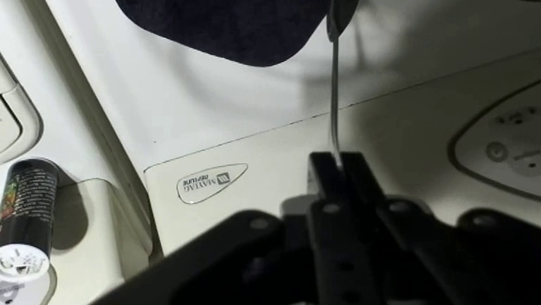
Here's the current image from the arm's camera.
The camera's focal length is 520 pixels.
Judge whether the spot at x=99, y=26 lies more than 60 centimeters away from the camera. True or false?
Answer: False.
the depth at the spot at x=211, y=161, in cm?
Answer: About 45.6 centimeters.
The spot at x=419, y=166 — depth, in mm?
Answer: About 452 millimeters.
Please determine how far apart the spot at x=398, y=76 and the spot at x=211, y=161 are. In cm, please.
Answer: About 18.3 centimeters.
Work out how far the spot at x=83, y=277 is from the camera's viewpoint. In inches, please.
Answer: About 16.6 inches.
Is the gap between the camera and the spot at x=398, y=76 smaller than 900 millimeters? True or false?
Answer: True.
